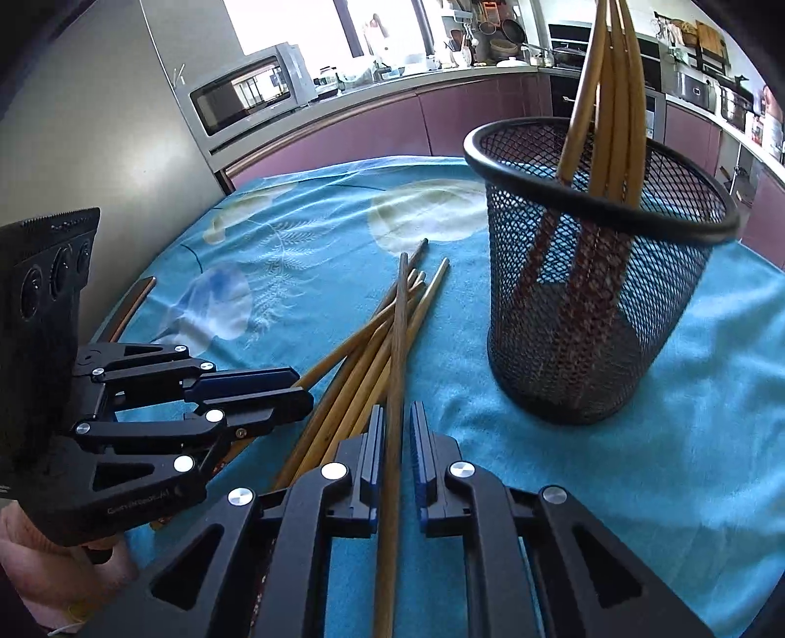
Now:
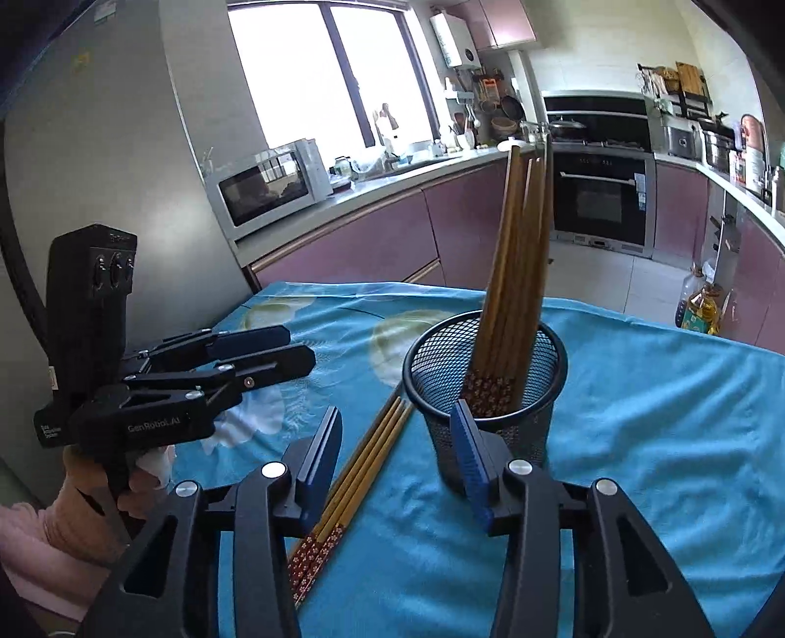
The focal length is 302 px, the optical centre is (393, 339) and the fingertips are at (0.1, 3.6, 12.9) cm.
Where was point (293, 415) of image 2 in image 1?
[263, 309]
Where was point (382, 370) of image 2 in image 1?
[388, 241]
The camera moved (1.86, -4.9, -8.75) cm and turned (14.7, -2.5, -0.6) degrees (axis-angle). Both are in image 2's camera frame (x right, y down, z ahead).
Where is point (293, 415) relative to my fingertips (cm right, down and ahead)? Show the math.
Match in image 1: (263, 309)
Lens distortion: too large to triangulate
Estimated depth ≈ 30.1 cm
Right of the camera ≈ -10.6 cm
Down from the camera ≈ 8.0 cm
Offset = (right, down, depth) − fingertips = (-10.6, 8.0, 30.1) − (0.1, 3.6, 12.9) = (-10.7, 4.4, 17.2) cm
Is that point where the fingertips would close? no
